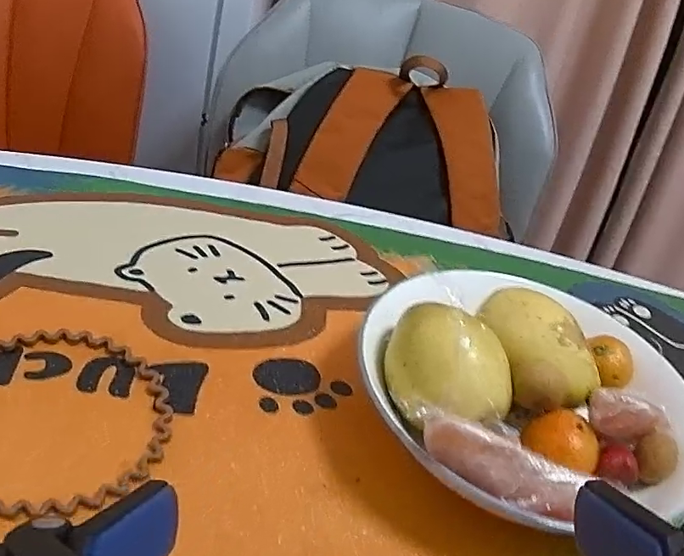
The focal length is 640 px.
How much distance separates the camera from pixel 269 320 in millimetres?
381

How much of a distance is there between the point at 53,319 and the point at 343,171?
1.495 ft

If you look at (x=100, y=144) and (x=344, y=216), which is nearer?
(x=344, y=216)

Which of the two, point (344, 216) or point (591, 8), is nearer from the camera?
point (344, 216)

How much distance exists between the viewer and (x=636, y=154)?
5.139ft

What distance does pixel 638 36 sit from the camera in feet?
4.587

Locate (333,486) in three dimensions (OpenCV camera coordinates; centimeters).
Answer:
(-0.5, 9.6, 28.1)

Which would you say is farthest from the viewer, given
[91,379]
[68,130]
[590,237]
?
[590,237]

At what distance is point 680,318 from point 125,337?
1.498 feet

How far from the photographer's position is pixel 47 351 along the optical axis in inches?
12.46

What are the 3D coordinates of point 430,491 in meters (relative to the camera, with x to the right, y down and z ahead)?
(0.042, 0.102, 0.290)

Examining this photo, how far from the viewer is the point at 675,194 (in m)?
1.588

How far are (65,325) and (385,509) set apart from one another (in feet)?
0.677

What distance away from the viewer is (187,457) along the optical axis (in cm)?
27.8

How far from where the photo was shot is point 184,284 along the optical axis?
39.6 cm

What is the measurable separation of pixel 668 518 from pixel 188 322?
280mm

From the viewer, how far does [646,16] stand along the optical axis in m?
1.366

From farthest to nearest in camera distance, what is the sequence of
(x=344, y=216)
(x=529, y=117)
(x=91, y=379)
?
(x=529, y=117) → (x=344, y=216) → (x=91, y=379)

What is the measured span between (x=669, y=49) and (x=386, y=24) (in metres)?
0.998

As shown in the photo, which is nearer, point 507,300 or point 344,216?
point 507,300

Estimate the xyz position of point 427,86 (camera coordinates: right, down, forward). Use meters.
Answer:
(0.109, -0.254, 0.802)

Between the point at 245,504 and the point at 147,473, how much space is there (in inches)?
1.82

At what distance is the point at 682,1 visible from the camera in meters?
1.358
